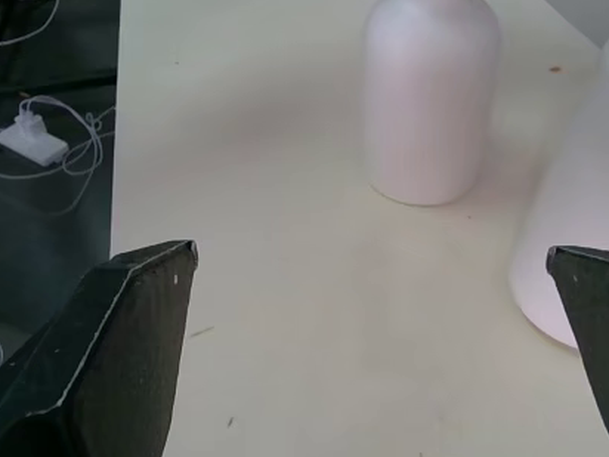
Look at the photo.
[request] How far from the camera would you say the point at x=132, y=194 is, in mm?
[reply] 377
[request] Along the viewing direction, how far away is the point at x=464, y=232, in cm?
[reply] 34.5
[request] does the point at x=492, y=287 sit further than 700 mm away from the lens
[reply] no
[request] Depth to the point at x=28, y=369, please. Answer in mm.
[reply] 63
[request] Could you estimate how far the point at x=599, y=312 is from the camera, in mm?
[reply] 87
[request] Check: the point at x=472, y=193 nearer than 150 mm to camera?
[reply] no
